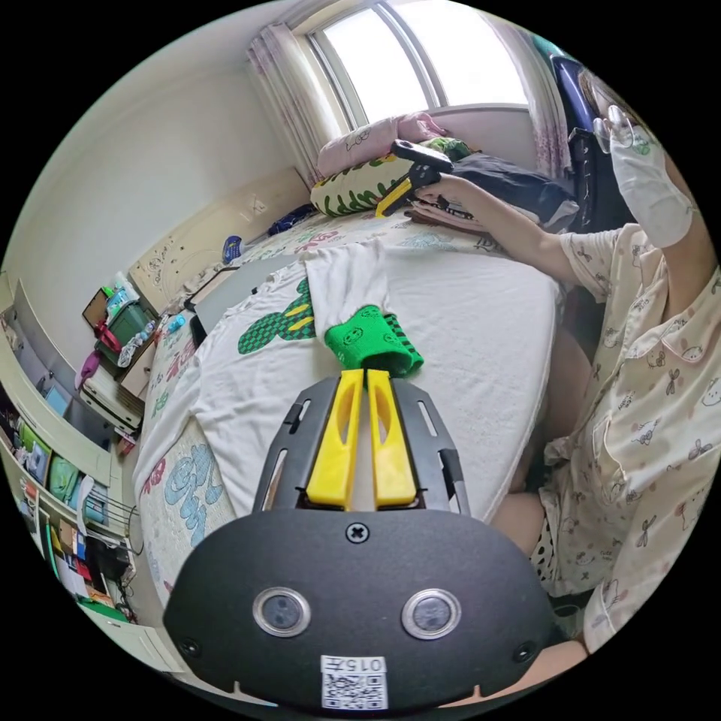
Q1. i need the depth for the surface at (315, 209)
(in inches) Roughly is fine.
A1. It's about 121 in away.

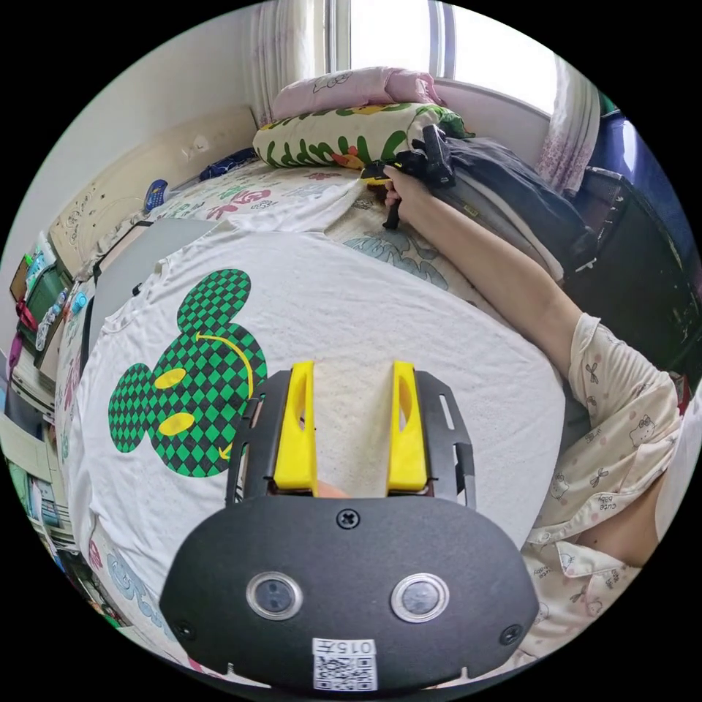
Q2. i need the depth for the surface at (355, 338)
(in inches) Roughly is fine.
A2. It's about 16 in away.

